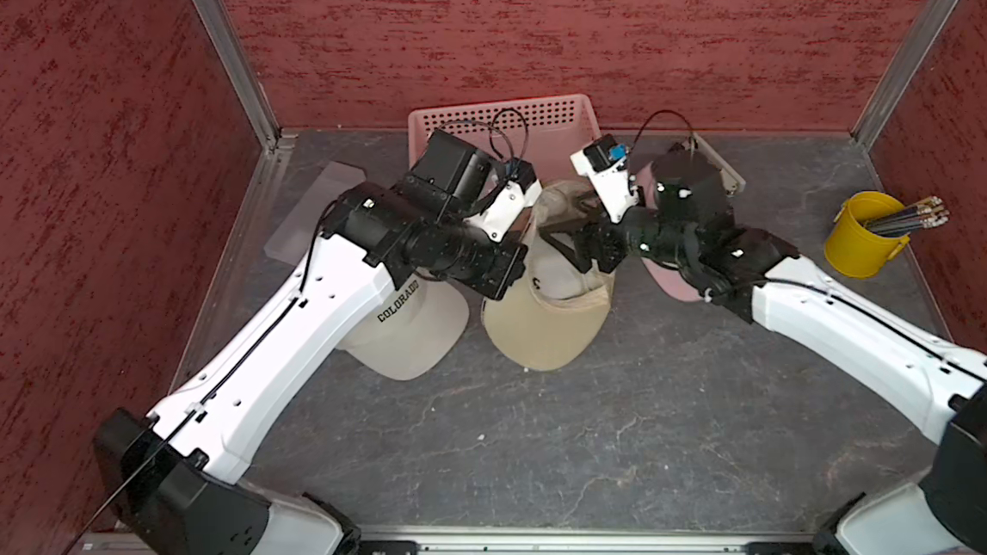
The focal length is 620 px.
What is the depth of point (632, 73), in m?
1.16
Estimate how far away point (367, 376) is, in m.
0.92
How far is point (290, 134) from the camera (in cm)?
125.2
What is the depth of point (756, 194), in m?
1.15
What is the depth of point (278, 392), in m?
0.45
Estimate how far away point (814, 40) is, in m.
1.11
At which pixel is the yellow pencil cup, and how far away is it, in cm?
(858, 250), 97.4 cm
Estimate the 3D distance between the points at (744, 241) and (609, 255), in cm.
15.5
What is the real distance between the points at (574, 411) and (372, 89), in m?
0.70
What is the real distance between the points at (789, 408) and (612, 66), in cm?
63.5
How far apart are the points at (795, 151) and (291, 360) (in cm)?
104.7
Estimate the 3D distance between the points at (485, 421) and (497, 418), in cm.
1.7
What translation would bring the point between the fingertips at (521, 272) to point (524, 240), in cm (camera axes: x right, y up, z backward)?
0.5, 3.9, 1.4
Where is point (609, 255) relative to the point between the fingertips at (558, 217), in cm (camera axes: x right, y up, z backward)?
5.6, -4.0, 8.1
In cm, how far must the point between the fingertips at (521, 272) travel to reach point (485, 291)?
10.7
